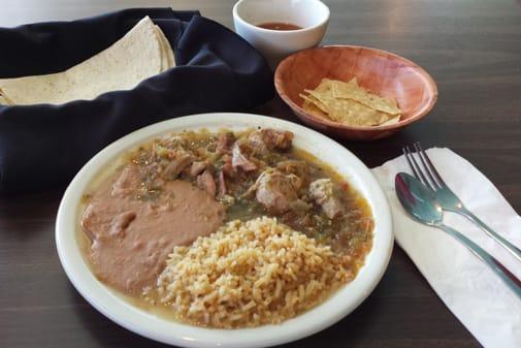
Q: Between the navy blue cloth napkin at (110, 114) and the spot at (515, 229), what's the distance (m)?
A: Best guess: 0.340 m.
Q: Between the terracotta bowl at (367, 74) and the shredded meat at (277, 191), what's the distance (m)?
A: Best guess: 0.194 m.
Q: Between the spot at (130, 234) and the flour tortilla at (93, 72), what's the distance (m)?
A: Best guess: 0.220 m.
